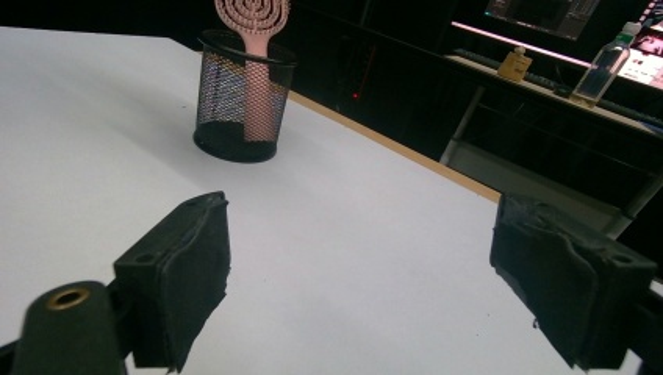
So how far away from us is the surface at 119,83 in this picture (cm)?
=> About 39.4cm.
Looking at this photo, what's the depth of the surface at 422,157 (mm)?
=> About 536mm.
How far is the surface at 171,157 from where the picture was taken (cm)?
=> About 29.4cm.
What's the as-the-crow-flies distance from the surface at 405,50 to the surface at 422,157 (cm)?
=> About 71.2cm.
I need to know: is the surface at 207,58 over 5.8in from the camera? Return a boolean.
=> True
